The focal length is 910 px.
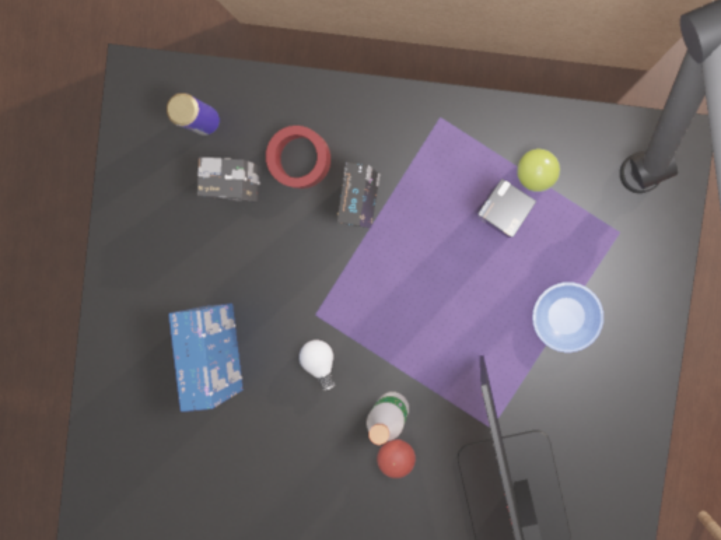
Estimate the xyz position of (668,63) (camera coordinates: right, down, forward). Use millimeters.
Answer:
(822, -552, 2400)

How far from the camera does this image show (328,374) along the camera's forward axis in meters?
1.619

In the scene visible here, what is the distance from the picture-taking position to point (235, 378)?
64.48 inches

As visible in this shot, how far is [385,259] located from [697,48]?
806 mm

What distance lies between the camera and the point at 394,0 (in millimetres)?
2075

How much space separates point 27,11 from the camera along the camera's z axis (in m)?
2.614

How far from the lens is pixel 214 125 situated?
1646 mm

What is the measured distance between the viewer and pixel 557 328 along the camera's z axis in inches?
62.84

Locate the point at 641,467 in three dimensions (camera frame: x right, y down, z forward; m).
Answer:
(0.503, 0.354, 1.587)

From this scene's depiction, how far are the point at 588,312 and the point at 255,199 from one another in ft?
2.043

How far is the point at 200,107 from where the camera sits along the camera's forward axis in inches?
61.38

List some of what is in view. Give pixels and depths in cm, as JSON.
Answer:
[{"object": "box", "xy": [359, 195], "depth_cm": 146.4}, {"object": "bowl", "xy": [567, 316], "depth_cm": 159.4}]

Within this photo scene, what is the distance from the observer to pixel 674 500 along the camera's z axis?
2421mm

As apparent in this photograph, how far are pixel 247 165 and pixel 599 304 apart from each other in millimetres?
650
